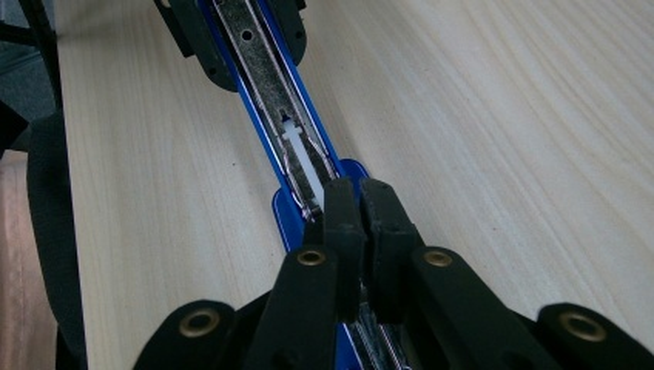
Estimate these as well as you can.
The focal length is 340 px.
d_depth(the point at (492, 174), the stapler at (270, 85)) - 25 mm
the point at (428, 148) camera range - 170 mm
farther from lens, the point at (101, 111) or the white pusher at (303, 158) - The point at (101, 111)
how much farther the point at (87, 60) is than the point at (330, 154) - 85 mm
the white pusher at (303, 158) ↔ the point at (428, 148) distance - 69 mm
measured depth of the point at (250, 281) - 160 mm
the point at (448, 137) camera range - 170 mm
the point at (492, 174) → the stapler at (270, 85) length - 111 mm
